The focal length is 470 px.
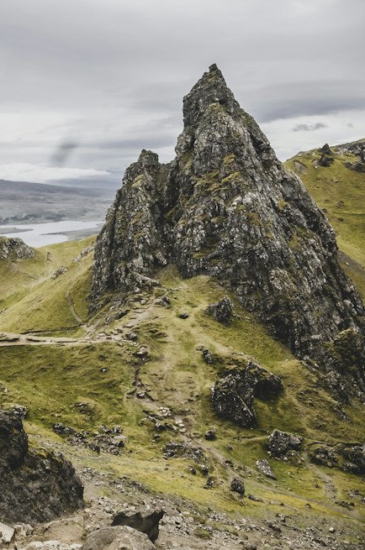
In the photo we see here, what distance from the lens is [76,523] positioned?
119 feet

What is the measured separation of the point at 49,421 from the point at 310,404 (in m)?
42.9

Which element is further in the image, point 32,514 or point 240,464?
point 240,464

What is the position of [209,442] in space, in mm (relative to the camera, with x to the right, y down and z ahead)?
(2479, 23424, 76116)

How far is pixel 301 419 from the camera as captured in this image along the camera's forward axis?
278 feet

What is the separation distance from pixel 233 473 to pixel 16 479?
38703mm

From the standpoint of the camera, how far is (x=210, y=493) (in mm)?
59375

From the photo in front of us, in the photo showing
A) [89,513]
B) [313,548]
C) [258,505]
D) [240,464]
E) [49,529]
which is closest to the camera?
[49,529]

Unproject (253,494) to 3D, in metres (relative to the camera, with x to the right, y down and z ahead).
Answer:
(7.00, 25.01, 63.98)

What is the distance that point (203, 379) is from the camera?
86.0 m

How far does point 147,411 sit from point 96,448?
13.3 meters

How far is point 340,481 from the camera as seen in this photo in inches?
2871

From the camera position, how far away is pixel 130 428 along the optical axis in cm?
7590

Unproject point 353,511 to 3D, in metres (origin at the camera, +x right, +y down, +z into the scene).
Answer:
(17.77, 25.61, 63.46)

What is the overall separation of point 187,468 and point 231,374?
2005 centimetres

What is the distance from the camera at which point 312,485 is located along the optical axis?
70881mm

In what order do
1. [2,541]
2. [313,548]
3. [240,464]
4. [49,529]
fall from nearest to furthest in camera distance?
[2,541] → [49,529] → [313,548] → [240,464]

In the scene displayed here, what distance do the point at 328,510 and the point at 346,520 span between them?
9.24 ft

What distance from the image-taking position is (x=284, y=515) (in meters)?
57.3

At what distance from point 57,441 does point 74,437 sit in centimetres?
342

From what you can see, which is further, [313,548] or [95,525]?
[313,548]

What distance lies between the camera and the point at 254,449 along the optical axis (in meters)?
76.6

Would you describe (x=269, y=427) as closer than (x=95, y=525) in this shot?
No
